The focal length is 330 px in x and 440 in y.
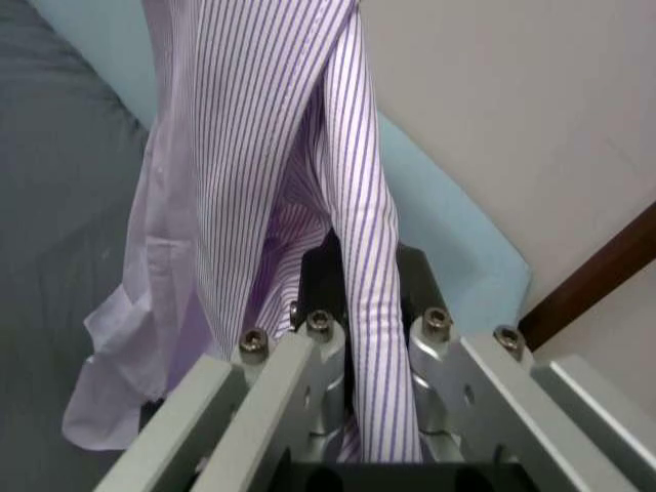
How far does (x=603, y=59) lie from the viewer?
50.5 centimetres

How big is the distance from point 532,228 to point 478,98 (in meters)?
0.21

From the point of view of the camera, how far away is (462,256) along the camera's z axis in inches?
25.78

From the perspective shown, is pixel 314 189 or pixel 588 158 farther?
pixel 588 158

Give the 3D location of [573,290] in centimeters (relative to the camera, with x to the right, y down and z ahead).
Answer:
(46.7, 6.2, 62.0)

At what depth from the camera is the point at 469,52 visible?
59.6 centimetres

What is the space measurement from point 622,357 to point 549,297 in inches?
5.74

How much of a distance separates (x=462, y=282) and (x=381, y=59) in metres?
0.38

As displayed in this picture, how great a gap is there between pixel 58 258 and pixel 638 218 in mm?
989

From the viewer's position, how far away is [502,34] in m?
0.56

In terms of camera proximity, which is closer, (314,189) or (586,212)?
(314,189)

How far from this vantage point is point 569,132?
0.56m

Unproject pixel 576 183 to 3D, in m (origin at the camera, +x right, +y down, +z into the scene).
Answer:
(0.440, -0.082, 0.577)

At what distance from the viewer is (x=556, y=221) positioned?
2.007 ft

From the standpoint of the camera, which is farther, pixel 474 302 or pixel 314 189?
pixel 474 302

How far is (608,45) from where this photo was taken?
1.630 ft

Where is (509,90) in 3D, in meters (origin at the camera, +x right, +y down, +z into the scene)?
(0.326, -0.206, 0.583)

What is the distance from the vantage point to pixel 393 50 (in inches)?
26.28

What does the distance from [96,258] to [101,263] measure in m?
0.01

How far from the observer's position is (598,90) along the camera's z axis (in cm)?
52.1

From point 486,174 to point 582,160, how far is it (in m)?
0.15
